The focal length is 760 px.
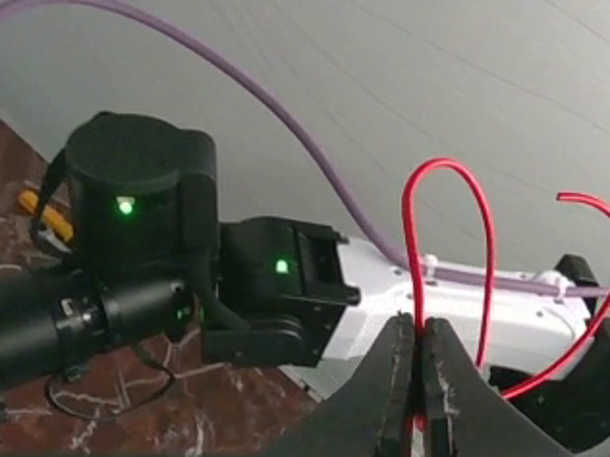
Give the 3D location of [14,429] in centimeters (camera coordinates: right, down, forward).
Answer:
(-25.1, 17.6, 70.3)

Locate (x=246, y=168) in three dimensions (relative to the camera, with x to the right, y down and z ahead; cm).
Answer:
(-7.0, -7.4, 95.9)

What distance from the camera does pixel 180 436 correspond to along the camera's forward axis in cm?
80.2

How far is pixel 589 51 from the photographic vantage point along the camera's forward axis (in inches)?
29.56

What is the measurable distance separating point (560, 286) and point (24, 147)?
708 millimetres

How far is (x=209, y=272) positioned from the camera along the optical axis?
0.400 meters

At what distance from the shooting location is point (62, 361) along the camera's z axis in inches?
15.70

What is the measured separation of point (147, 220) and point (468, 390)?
0.291 metres

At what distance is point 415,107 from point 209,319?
20.01 inches

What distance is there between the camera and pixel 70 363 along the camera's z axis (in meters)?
0.404

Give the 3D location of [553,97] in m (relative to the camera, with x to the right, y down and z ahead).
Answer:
(0.266, -0.141, 0.782)

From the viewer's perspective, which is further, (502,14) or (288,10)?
(288,10)

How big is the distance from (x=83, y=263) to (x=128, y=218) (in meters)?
0.045

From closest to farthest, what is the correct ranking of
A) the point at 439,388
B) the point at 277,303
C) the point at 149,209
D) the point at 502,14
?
the point at 439,388 < the point at 149,209 < the point at 277,303 < the point at 502,14

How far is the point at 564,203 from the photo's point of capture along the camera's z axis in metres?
0.821

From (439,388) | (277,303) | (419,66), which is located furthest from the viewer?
(419,66)

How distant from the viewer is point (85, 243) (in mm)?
385

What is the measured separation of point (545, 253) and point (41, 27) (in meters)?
0.673

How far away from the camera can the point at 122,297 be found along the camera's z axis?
0.396 m

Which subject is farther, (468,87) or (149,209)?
(468,87)

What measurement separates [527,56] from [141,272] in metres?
0.536

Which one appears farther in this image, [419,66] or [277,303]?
[419,66]

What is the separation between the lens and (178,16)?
0.917 meters
